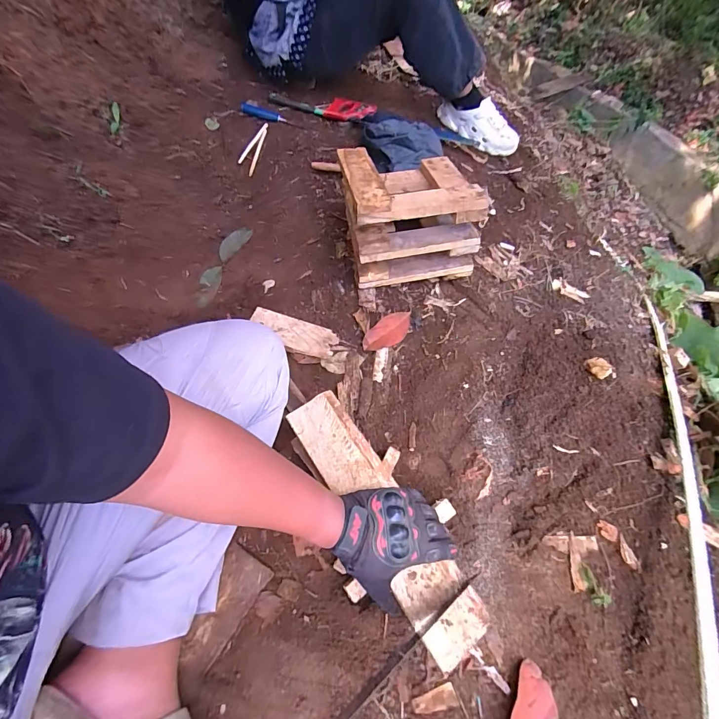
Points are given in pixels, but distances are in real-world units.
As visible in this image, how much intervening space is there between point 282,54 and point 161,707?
1386 millimetres

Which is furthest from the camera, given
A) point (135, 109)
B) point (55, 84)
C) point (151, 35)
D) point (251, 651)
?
point (151, 35)

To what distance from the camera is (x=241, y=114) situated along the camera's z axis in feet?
3.603

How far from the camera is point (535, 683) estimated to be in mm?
495

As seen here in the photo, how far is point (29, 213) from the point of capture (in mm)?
680

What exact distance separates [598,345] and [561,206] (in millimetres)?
517

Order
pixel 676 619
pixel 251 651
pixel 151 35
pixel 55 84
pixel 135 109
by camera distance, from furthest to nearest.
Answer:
pixel 151 35
pixel 135 109
pixel 55 84
pixel 676 619
pixel 251 651

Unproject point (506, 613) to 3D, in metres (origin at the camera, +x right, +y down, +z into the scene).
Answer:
(0.204, 0.352, 0.541)

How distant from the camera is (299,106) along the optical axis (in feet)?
3.742

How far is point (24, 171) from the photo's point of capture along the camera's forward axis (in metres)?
0.701

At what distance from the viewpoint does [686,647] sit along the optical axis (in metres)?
0.571

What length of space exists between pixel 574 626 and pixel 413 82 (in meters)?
1.452

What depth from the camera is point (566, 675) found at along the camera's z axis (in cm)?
51.3

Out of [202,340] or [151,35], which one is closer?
[202,340]

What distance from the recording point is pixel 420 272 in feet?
2.636

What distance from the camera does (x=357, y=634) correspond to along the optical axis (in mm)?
525

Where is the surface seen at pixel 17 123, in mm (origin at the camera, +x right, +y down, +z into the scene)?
(-644, -444, 734)

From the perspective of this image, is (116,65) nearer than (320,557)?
No

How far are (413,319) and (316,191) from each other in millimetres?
462

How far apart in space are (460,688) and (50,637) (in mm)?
473

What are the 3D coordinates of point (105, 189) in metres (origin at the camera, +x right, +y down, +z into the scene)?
(-0.514, -0.344, 0.791)

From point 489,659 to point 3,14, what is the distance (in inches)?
52.74
